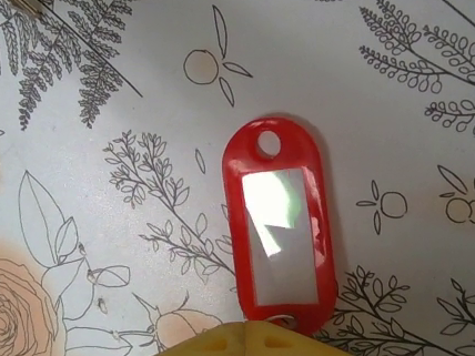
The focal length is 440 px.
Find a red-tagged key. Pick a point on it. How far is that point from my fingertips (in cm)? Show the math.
Where the fingertips would meet: at (245, 343), depth ≈ 9.3 cm
Red-tagged key: at (274, 184), depth ≈ 9.7 cm
Forward = object depth − fingertip depth = 9.7 − 9.3 = 0.4 cm
Right of the fingertips ≈ 0.7 cm
Down from the fingertips ≈ -3.4 cm
Straight-line distance = √(forward² + right² + down²) = √(0.4² + 0.7² + (-3.4)²) = 3.5 cm
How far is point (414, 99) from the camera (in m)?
0.089
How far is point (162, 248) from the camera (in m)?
0.106
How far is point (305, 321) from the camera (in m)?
0.098
